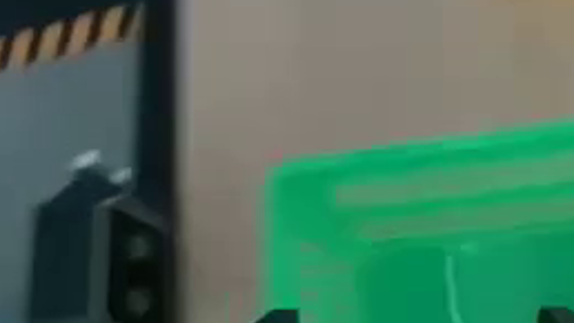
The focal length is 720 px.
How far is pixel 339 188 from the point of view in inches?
8.41

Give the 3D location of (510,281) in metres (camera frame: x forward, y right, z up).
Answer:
(0.233, 0.075, -0.040)

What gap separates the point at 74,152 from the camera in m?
0.317

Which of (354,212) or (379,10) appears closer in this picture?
(354,212)

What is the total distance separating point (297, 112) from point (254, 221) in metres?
0.047

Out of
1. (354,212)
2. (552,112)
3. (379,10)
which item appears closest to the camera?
(354,212)

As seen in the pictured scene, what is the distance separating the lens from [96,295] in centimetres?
22.8

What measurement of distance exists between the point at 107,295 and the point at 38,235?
3.2cm

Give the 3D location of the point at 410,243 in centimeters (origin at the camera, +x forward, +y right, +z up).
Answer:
(24.6, 4.3, -2.9)

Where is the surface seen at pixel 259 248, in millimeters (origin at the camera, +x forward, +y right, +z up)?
(272, -10, -33)

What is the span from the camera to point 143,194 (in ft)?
0.974

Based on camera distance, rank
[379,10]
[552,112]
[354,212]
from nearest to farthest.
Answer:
[354,212] → [552,112] → [379,10]

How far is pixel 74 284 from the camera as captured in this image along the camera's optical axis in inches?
9.04

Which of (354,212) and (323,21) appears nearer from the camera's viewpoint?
(354,212)

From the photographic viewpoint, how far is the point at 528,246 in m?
0.236

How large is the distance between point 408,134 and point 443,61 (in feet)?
0.109

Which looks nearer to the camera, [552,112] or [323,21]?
[552,112]

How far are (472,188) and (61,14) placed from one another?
0.221m

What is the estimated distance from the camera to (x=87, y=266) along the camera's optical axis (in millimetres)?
230

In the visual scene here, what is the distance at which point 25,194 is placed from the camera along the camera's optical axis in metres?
0.317

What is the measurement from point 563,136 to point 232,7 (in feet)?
0.558

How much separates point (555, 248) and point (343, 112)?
0.097 meters

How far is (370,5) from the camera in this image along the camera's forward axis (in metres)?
0.299
